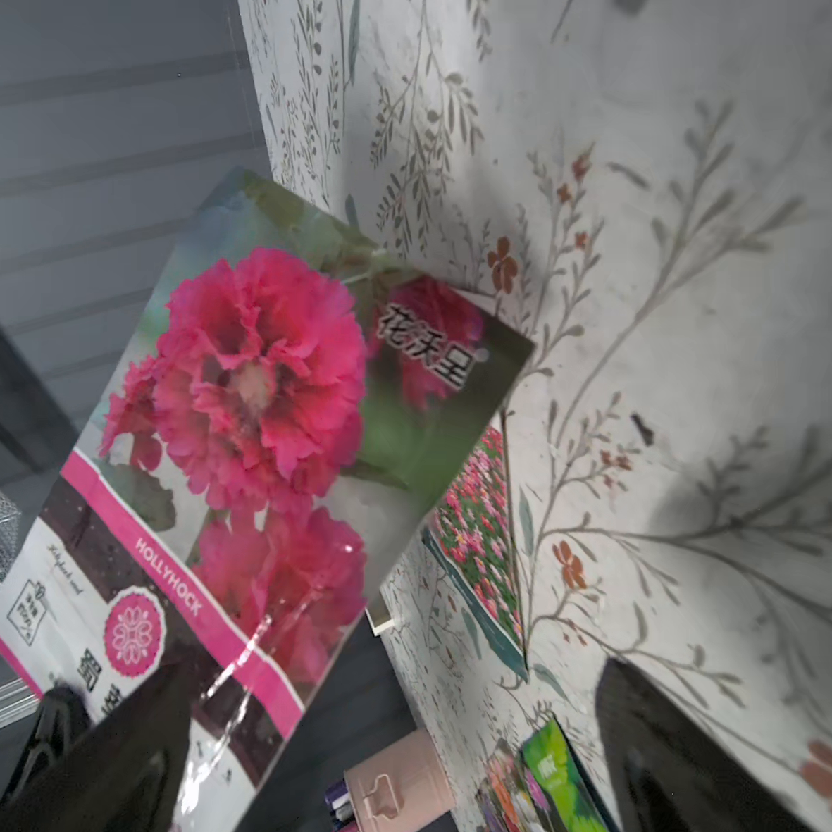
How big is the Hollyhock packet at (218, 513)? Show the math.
Physical size ≈ 15.4 cm
Edge pixels: (91, 715), (384, 251)
Size in pixels = √((384 - 91)² + (715 - 251)²) = 549 px
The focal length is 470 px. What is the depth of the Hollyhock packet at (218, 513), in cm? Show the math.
Distance = focal length × physical size / size in pixels = 470 × 15.4 / 549 = 13.2 cm
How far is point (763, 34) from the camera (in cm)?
6.4
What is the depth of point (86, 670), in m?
0.145
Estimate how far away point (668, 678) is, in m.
0.123
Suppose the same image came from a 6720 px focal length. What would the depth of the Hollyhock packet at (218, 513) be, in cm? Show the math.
Distance = focal length × physical size / size in pixels = 6720 × 15.4 / 549 = 188.5 cm
